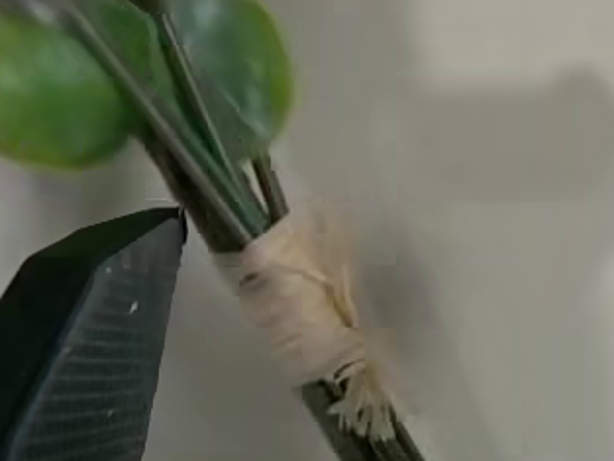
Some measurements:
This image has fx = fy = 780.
In terms of distance to the camera, which is greater: the point at 597,314 or the point at 206,163?
point at 597,314

Distance of the stem at pixel 297,307 from the lens, in centimeters?
12.0

Depth reading at the point at 238,259, in centimeters?
11.9

How far is the point at 140,51 from me, looking through this camera, in centimeters?
11.2

Find the depth of the point at 528,138. I need it in centimeters.
14.8

Camera distance of the point at 460,322, in centimeters?
14.4

